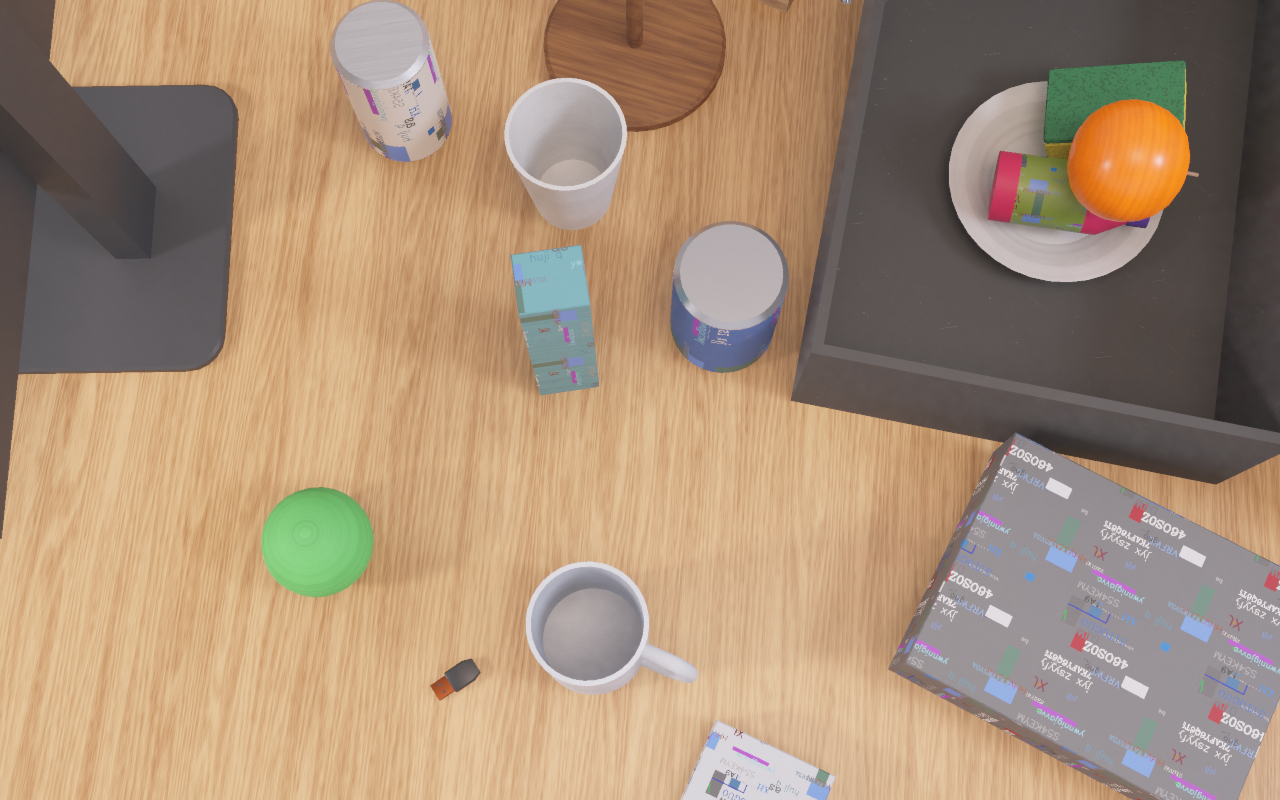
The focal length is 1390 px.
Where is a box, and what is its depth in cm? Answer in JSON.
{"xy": [556, 318], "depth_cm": 82.3}
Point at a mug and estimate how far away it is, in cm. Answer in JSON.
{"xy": [595, 630], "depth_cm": 93.9}
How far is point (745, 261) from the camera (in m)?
0.89
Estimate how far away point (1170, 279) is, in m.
1.00
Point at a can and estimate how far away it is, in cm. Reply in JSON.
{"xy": [727, 295], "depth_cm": 88.7}
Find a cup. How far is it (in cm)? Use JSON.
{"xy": [567, 149], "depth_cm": 101.2}
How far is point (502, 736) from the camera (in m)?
0.93
